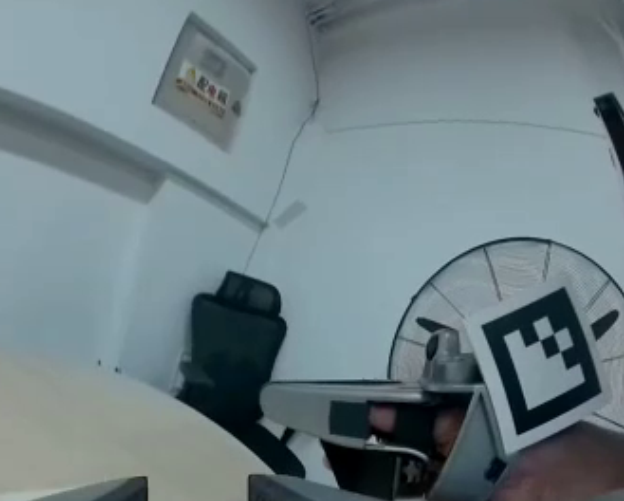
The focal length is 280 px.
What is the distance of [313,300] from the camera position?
1.51 m

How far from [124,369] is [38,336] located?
40.3cm

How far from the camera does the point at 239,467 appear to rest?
0.36m

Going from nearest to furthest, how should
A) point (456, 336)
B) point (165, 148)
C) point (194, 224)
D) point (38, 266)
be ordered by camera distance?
1. point (456, 336)
2. point (38, 266)
3. point (165, 148)
4. point (194, 224)

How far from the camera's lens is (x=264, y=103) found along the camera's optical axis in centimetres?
165.1

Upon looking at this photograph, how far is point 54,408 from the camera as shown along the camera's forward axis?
0.892ft

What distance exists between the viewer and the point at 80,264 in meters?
0.91

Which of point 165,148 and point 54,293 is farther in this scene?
point 165,148

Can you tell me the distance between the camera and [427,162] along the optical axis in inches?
60.06

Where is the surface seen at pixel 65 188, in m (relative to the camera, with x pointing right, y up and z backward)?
(-0.903, 0.311, -0.867)

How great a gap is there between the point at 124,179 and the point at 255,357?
3.442ft

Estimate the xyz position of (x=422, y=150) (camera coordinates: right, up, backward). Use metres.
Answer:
(0.562, 0.505, -1.558)

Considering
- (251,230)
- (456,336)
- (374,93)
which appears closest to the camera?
(456,336)

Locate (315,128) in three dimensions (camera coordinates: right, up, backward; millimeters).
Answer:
(52, 767, -1908)

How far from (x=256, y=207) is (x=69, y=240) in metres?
0.98

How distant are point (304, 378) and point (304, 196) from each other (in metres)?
1.01

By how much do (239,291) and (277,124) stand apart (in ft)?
3.35

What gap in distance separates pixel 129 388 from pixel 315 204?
4.607ft

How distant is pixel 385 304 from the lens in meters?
1.36

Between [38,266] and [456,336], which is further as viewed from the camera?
[38,266]

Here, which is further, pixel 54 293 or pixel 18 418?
pixel 54 293

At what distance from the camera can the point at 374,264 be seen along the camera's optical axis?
4.763 ft

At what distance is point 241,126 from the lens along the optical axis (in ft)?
4.94
